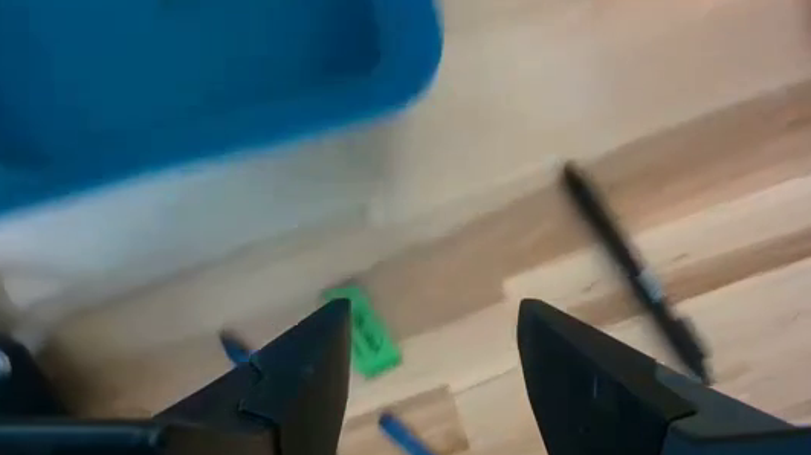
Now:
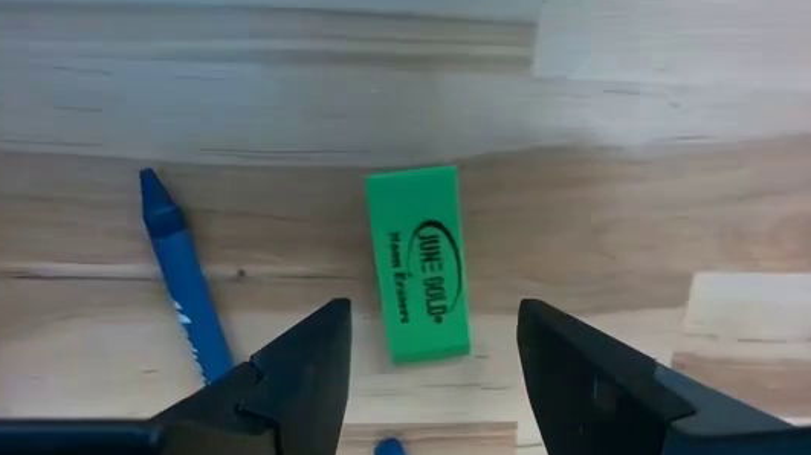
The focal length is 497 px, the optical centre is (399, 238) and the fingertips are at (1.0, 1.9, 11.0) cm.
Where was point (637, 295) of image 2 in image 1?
[474, 302]
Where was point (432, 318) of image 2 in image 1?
[374, 351]
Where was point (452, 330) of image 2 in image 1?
[386, 354]
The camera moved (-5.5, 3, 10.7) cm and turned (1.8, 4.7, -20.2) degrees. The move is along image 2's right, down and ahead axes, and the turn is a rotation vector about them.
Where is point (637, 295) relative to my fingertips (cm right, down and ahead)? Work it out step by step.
Match in image 1: (474, 302)
Lens distortion: small
Without the rotation = (474, 302) rotated by (-1.8, -4.7, 20.2) degrees = (405, 332)
Disparity in x = 405 - 637 = -232 px
Pixels from centre = 405 - 399 = 6 px
Depth = (focal length * move right - pixels from centre * move ahead) / disparity = (497 * (-5.5) - 6 * 10.7) / (-232) = (-2733.5 - 64.2) / (-232) = -2797.7 / (-232) = 12.1 cm
Right of the camera = (x - centre x) * depth / focal length = (637 - 399) * 12.1 / 497 = 5.8 cm
Down from the camera = (y - centre y) * depth / focal length = (295 - 238) * 12.1 / 497 = 1.4 cm
From the fingertips = (right, down, depth) - fingertips = (5.8, 1.4, 12.1) - (1.0, 1.9, 11.0) = (4.8, -0.5, 1.1) cm
Would closing now pinch that exact spot? maybe
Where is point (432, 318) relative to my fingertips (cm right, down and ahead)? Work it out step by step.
Match in image 1: (374, 351)
Lens distortion: small
Without the rotation = (374, 351) rotated by (-1.8, -4.7, 20.2) degrees = (292, 345)
Disparity in x = 292 - 432 = -140 px
Pixels from centre = 292 - 399 = -107 px
Depth = (focal length * move right - pixels from centre * move ahead) / disparity = (497 * (-5.5) - (-107) * 10.7) / (-140) = (-2733.5 - (-1144.9)) / (-140) = -1588.6 / (-140) = 11.3 cm
Right of the camera = (x - centre x) * depth / focal length = (432 - 399) * 11.3 / 497 = 0.8 cm
Down from the camera = (y - centre y) * depth / focal length = (318 - 238) * 11.3 / 497 = 1.8 cm
From the fingertips = (right, down, depth) - fingertips = (0.8, 1.8, 11.3) - (1.0, 1.9, 11.0) = (-0.2, -0.1, 0.3) cm
Would closing now pinch that exact spot? yes
